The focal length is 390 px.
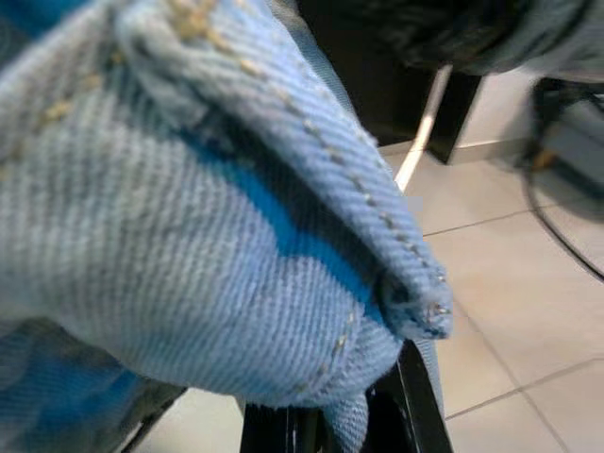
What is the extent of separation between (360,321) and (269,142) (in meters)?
0.029

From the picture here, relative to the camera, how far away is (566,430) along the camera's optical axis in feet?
2.834

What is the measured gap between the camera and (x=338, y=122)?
0.169ft

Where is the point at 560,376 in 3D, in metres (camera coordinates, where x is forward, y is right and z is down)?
(0.957, 0.653, 0.381)

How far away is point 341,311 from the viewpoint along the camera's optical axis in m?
0.056

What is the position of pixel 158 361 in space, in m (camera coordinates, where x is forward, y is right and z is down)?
(0.054, -0.021, 0.019)

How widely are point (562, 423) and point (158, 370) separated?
111.8 centimetres

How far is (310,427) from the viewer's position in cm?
6.3

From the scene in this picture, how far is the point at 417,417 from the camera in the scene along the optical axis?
64mm

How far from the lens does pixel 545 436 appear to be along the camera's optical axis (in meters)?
0.850

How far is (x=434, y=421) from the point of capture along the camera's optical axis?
6.4cm

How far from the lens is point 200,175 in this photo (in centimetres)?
4.8

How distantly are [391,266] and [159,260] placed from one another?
0.032m

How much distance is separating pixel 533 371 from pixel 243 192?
1145mm

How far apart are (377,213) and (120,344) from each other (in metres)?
0.041

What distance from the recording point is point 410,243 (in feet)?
0.181

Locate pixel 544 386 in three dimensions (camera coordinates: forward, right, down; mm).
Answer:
(934, 597, 398)
